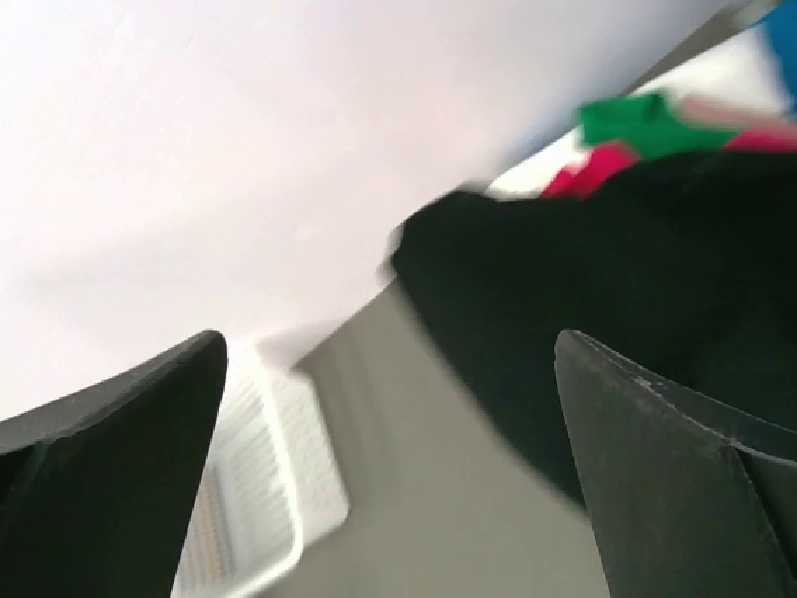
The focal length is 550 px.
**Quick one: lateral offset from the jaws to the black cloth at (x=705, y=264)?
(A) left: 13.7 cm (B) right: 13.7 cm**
B

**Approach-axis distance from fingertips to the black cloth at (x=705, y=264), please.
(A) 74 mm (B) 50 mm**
A

